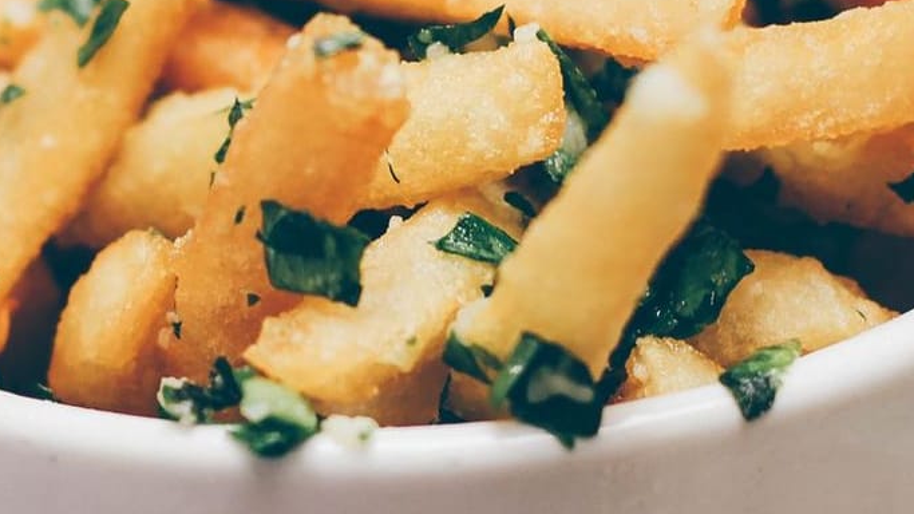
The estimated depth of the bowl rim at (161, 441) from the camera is 21 centimeters.
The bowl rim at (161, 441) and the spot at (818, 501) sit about 5 centimeters from each other.
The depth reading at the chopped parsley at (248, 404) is 21 centimeters.
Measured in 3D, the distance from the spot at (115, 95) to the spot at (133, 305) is 2 centimeters.
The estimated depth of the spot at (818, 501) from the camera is 21 centimeters.
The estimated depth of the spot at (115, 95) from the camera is 23 centimeters.
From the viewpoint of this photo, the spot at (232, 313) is 21 centimeters away.
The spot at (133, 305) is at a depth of 22 centimeters.
